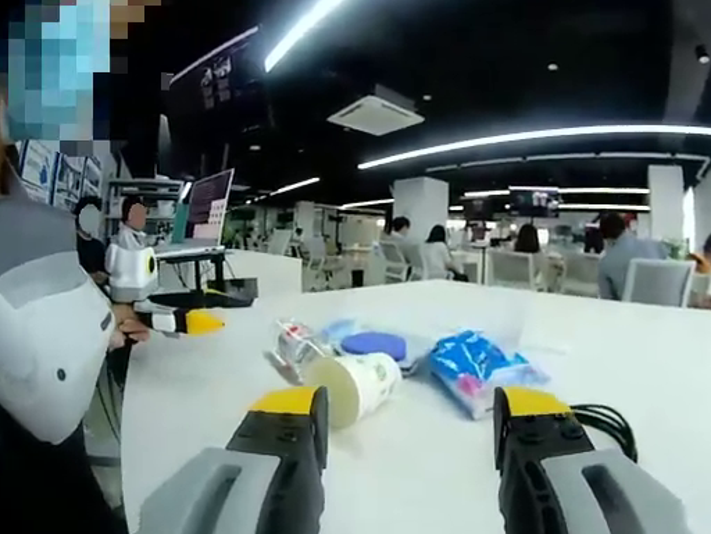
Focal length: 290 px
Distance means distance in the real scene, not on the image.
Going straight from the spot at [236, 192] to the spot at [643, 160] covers 7.91 metres.
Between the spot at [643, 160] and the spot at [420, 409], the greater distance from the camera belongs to the spot at [643, 160].
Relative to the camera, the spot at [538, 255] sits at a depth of 2.35 metres.
